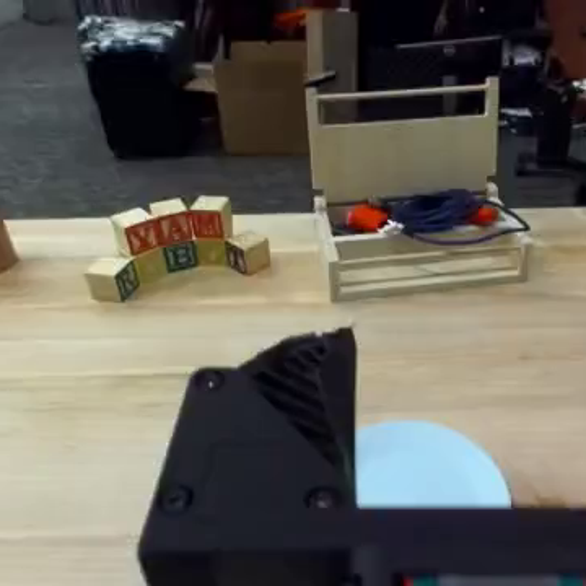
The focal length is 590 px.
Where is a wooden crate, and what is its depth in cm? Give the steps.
Pixel: (388, 157)
Edge pixels: (316, 196), (492, 177)
Apparent span = √((492 - 316)² + (196 - 177)²) = 177 px
Actual span ≈ 17.9 cm
Depth = focal length × actual span / apparent span = 590 × 17.9 / 177 = 59.7 cm
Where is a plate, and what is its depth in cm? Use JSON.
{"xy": [424, 469], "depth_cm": 36.6}
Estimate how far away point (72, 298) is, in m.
0.539
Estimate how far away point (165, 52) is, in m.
2.423
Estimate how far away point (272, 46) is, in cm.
251.8
